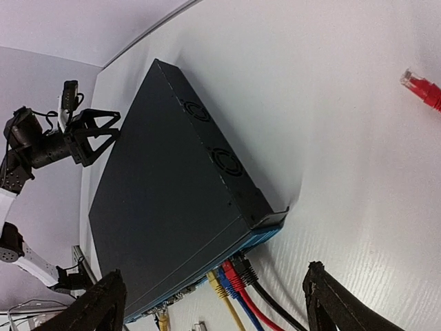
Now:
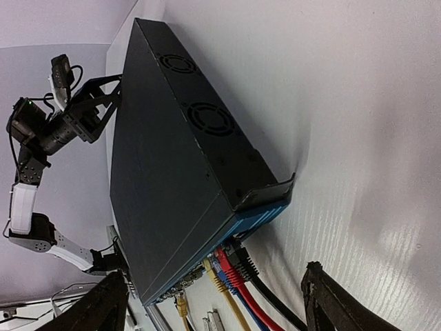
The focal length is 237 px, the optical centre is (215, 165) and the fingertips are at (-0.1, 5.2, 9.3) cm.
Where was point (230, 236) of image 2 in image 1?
[240, 249]
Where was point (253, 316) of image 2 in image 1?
[250, 316]
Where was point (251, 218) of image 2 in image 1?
[258, 235]
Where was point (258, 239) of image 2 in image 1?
[254, 255]
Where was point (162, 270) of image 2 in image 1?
[159, 284]
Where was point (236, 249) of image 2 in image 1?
[242, 260]
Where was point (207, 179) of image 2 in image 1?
[229, 207]
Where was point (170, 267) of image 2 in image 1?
[170, 279]
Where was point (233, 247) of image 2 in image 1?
[240, 258]
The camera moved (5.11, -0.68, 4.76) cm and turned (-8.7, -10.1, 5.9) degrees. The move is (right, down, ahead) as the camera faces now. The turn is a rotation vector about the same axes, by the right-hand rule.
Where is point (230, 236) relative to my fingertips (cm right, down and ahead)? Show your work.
Match in image 1: (240, 249)
Lens distortion: small
Corrected for the turn = (240, 249) rotated by (8.7, 10.1, -5.9) degrees = (288, 207)
Parallax in x = 288 - 230 = 58 px
Pixels from centre = 288 - 215 = 73 px
Depth = (focal length · move right - pixels from centre · move ahead) / parallax = (237 · 5.11 - 73 · 4.76) / 58 = (1211.07 - 347.48) / 58 = 863.59 / 58 = 14.9 cm
Right of the camera = (x - centre x) · depth / focal length = (230 - 215) · 14.9 / 237 = 0.9 cm
Down from the camera = (y - centre y) · depth / focal length = (236 - 165) · 14.9 / 237 = 4.5 cm
Offset = (right, down, depth) - fingertips = (0.9, 4.5, 14.9) - (-0.1, 5.2, 9.3) = (1.0, -0.7, 5.6) cm
Between the fingers? no
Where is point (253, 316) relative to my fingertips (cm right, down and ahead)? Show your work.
Match in image 1: (250, 316)
Lens distortion: large, but it mostly cancels out here
Corrected for the turn = (250, 316) rotated by (8.7, 10.1, -5.9) degrees = (303, 269)
Parallax in x = 303 - 253 = 50 px
Pixels from centre = 303 - 215 = 88 px
Depth = (focal length · move right - pixels from centre · move ahead) / parallax = (237 · 5.11 - 88 · 4.76) / 50 = (1211.07 - 418.88) / 50 = 792.19 / 50 = 15.8 cm
Right of the camera ≈ 2.9 cm
Down from the camera ≈ 11.7 cm
Offset = (right, down, depth) - fingertips = (2.9, 11.7, 15.8) - (-0.1, 5.2, 9.3) = (3.0, 6.5, 6.5) cm
Between the fingers? no
